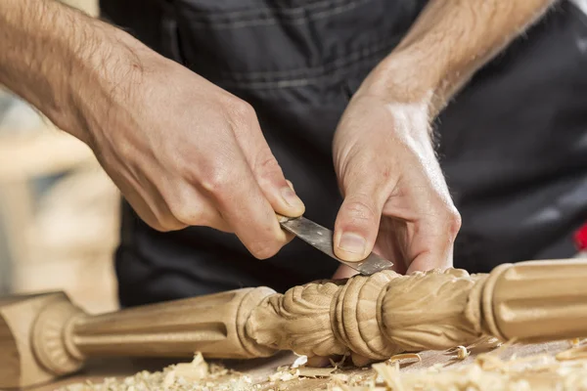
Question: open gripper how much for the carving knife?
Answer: 1.3cm

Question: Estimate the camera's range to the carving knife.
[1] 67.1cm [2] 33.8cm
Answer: 1

